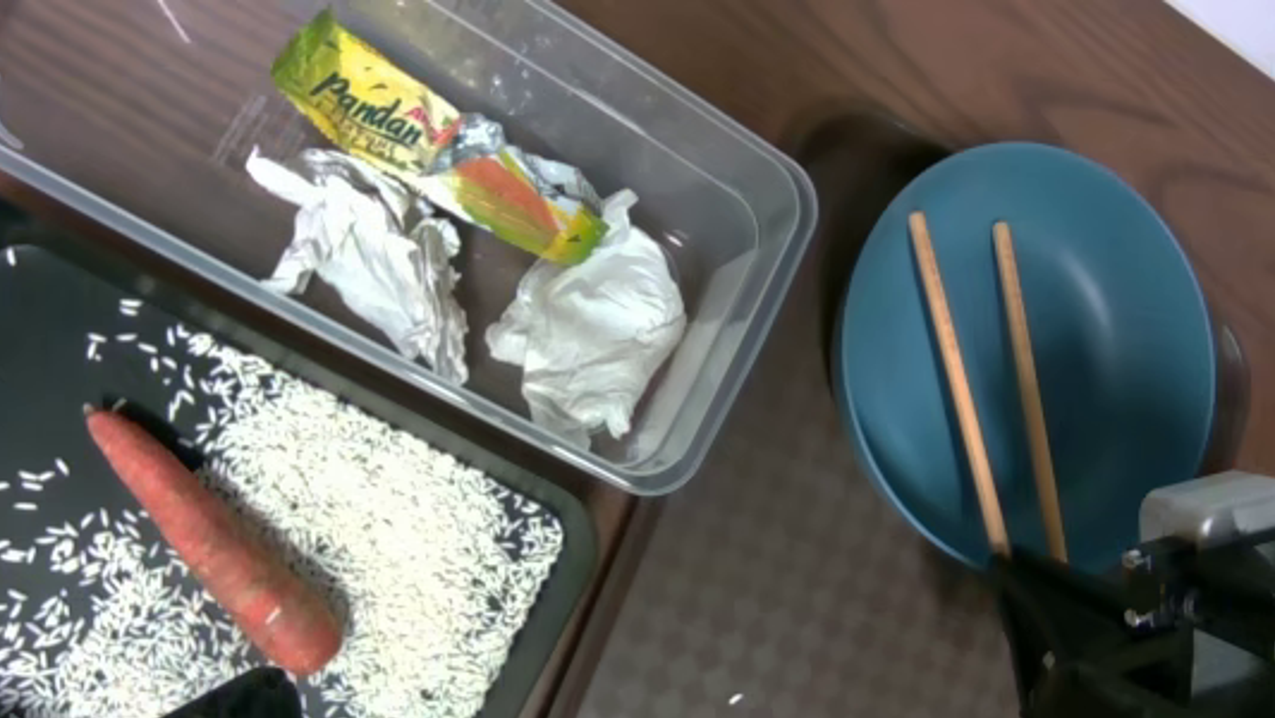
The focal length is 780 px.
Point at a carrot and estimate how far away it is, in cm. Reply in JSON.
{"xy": [283, 613], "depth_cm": 29.3}
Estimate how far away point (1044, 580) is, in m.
0.31
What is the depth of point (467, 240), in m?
0.34
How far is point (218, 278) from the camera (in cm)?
27.8
